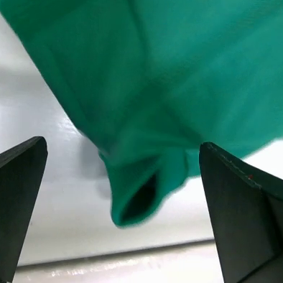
Centering the tool tip on the folded cuff at 136,200 calls for a sideways translation of 0.01 m right.
The distance between the camera and the folded cuff at 136,200 comes out to 0.22 m.
